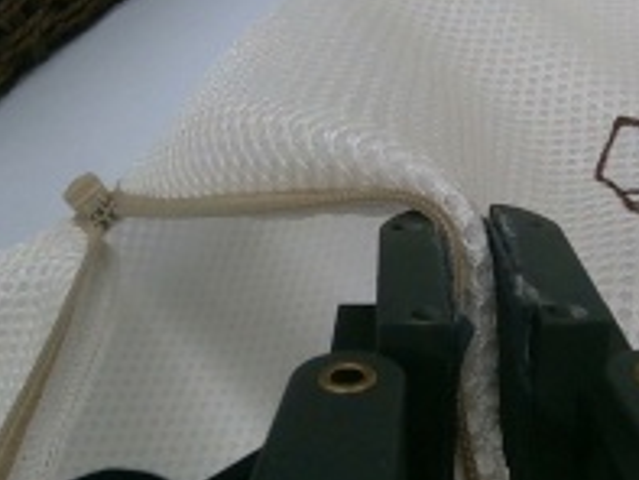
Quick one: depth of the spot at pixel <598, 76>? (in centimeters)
around 19.0 cm
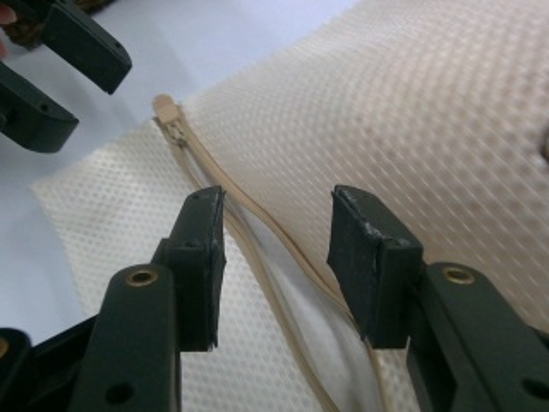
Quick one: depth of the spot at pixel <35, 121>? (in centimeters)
around 13.4 cm
